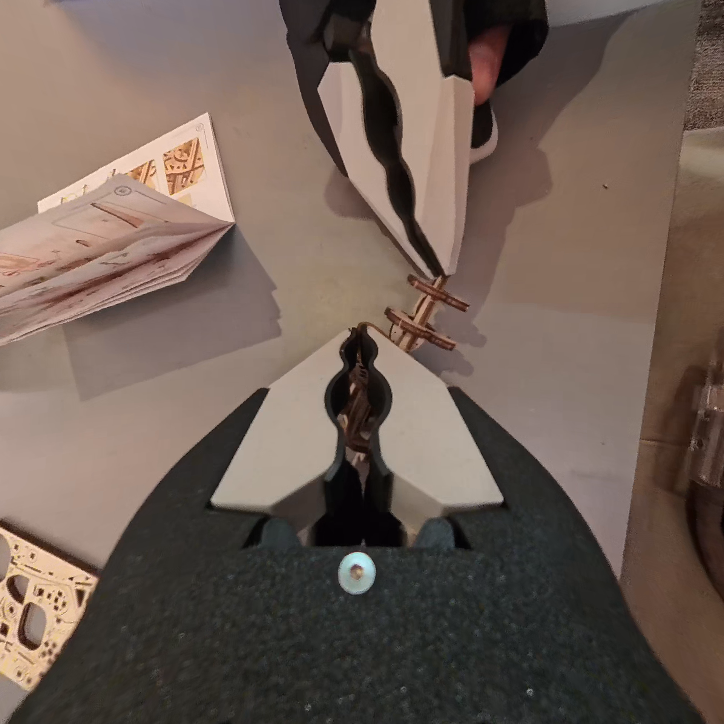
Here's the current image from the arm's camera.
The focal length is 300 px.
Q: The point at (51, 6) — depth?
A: 27.2 cm or so.
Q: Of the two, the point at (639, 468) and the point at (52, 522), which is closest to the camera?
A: Pretty sure it's the point at (639, 468).
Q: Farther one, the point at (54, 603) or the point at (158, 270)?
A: It would be the point at (54, 603).
